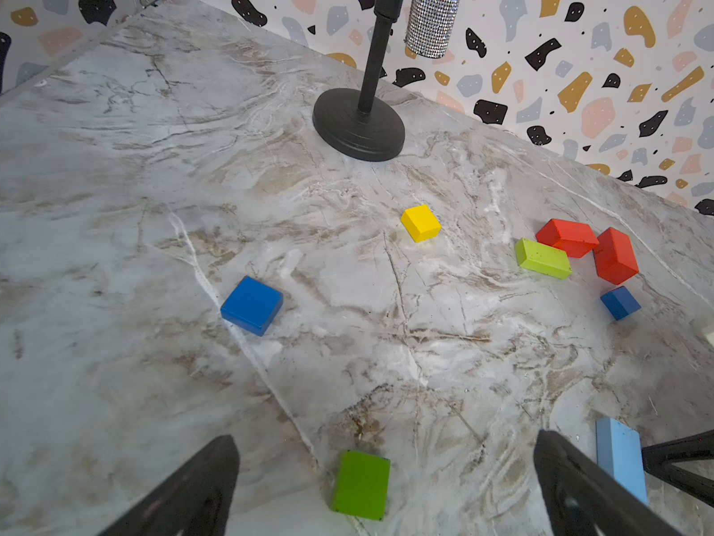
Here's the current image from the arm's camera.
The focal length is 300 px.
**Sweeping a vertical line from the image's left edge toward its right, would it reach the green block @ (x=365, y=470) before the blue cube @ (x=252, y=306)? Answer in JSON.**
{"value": "no"}

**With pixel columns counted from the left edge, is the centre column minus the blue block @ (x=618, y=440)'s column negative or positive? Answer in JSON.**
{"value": "negative"}

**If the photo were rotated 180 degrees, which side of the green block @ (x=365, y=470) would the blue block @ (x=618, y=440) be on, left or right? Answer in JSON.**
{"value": "left"}

